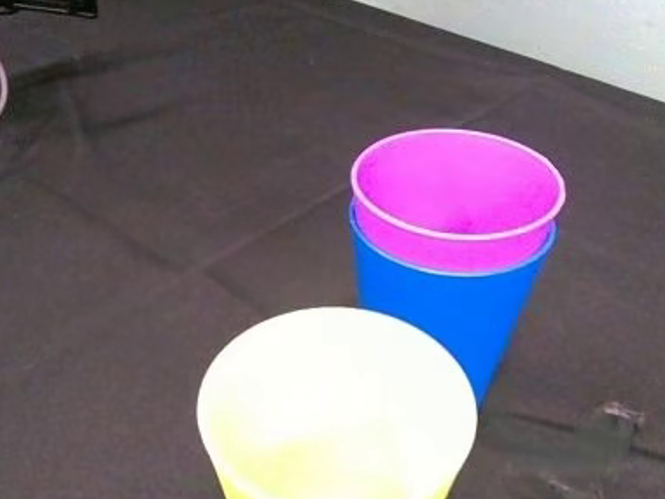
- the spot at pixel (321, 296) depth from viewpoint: 31cm
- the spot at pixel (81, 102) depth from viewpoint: 47cm
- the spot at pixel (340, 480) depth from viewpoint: 20cm
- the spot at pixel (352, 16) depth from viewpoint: 61cm
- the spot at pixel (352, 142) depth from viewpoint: 43cm
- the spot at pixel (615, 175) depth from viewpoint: 41cm
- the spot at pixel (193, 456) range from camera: 24cm
